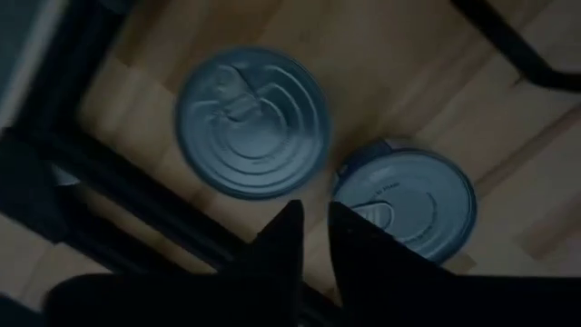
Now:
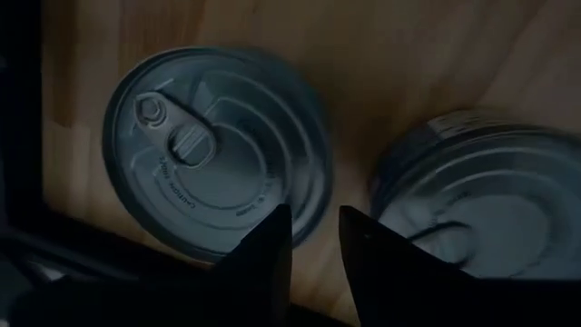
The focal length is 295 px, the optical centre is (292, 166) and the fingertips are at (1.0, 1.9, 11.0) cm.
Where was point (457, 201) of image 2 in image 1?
[388, 188]
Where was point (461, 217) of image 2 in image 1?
[389, 198]
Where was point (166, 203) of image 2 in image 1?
[204, 143]
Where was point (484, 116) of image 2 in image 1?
[415, 144]
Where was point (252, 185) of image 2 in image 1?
[271, 146]
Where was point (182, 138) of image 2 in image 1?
[236, 102]
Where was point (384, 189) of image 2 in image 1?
[348, 173]
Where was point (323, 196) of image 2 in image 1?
[316, 163]
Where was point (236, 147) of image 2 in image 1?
[270, 117]
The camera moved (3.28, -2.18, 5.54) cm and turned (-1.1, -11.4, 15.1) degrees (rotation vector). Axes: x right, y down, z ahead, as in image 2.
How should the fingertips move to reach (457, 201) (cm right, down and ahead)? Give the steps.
In image 1: (388, 188)
Lens distortion: small
Corrected for the turn = (388, 188) rotated by (1.1, 11.4, -15.1) degrees = (460, 148)
Disparity in y = 148 − 201 = -53 px
Pixels from centre = 148 − 166 = -18 px
Depth = (focal length × move down − pixels from centre × move ahead) ÷ disparity = (295 × (-2.18) − (-18) × 5.54) ÷ (-53) = (-643.1 − (-99.72)) ÷ (-53) = -543.38 ÷ (-53) = 10.3 cm
Right of the camera = (x − centre x) × depth ÷ focal length = (457 − 292) × 10.3 ÷ 295 = 5.8 cm
Down from the camera = (y − centre y) × depth ÷ focal length = (201 − 166) × 10.3 ÷ 295 = 1.2 cm
From the fingertips = (right, down, depth) − fingertips = (5.8, 1.2, 10.3) − (1.0, 1.9, 11.0) = (4.8, -0.7, -0.7) cm
Would the fingertips close on that exact spot? maybe
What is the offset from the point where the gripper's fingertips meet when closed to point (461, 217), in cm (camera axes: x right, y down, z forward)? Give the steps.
In image 1: (389, 198)
Lens distortion: small
Corrected for the turn = (389, 198) rotated by (1.1, 11.4, -15.1) degrees = (464, 158)
Disparity in y = 158 − 217 = -59 px
Pixels from centre = 158 − 166 = -8 px
Depth = (focal length × move down − pixels from centre × move ahead) ÷ disparity = (295 × (-2.18) − (-8) × 5.54) ÷ (-59) = (-643.1 − (-44.32)) ÷ (-59) = -598.78 ÷ (-59) = 10.1 cm
Right of the camera = (x − centre x) × depth ÷ focal length = (461 − 292) × 10.1 ÷ 295 = 5.8 cm
Down from the camera = (y − centre y) × depth ÷ focal length = (217 − 166) × 10.1 ÷ 295 = 1.7 cm
From the fingertips = (right, down, depth) − fingertips = (5.8, 1.7, 10.1) − (1.0, 1.9, 11.0) = (4.8, -0.2, -0.9) cm
Would the fingertips close on that exact spot? maybe
